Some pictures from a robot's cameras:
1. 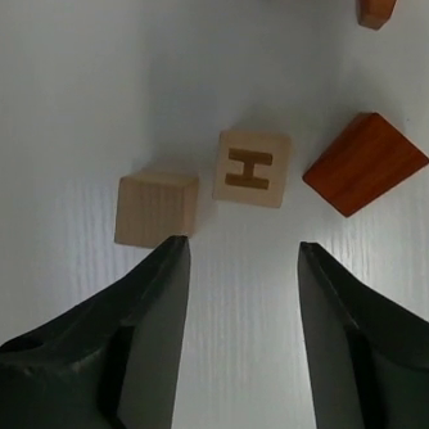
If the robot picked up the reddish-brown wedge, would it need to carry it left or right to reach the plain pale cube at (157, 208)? left
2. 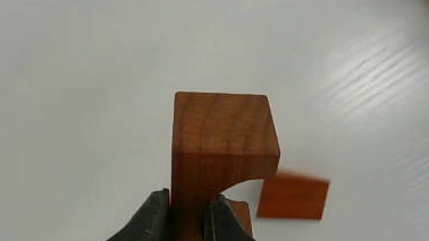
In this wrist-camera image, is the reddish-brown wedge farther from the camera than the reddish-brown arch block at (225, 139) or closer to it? farther
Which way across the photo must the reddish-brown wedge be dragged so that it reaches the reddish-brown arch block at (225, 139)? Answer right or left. left
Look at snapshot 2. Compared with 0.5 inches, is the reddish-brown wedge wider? Yes.
